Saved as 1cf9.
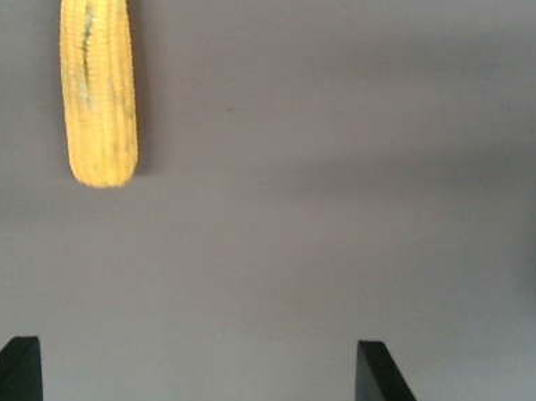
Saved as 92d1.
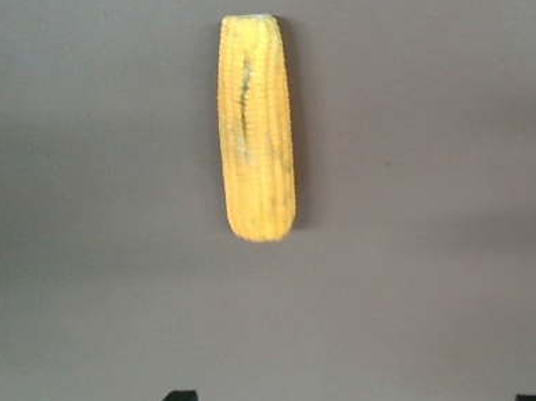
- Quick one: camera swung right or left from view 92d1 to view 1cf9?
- Right
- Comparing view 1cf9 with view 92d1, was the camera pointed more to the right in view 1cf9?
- Yes
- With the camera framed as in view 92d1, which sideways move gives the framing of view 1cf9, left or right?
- Right
